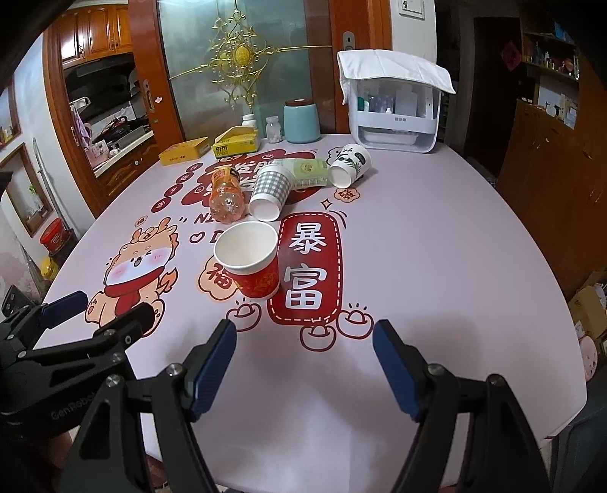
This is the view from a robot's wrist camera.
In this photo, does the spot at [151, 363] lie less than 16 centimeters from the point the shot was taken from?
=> No
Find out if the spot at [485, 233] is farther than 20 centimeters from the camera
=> Yes
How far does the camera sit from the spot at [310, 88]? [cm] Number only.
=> 64.0
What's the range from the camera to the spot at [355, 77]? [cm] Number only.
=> 41.0
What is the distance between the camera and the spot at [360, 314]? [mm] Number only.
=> 259
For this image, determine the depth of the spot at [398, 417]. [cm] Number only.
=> 17.5
